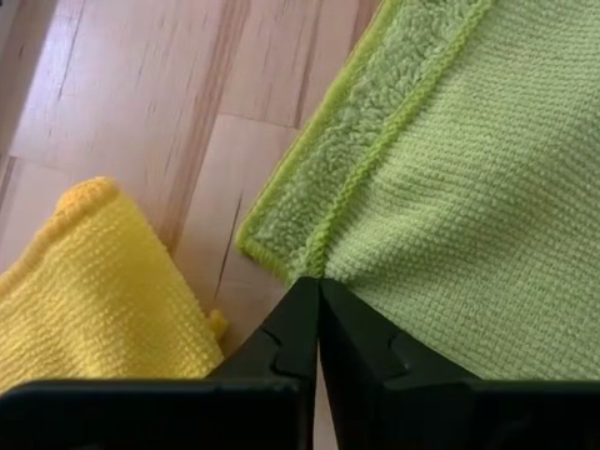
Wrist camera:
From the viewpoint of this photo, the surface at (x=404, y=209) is 9.9 centimetres away.
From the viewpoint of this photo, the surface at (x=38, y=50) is 12.4 centimetres away.
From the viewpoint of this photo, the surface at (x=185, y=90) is 11.5 centimetres away.
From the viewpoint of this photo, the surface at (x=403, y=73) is 10.4 centimetres away.
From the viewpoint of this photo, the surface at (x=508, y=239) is 9.5 centimetres away.
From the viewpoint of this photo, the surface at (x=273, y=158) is 10.8 centimetres away.
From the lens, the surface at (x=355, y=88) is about 10.4 centimetres away.
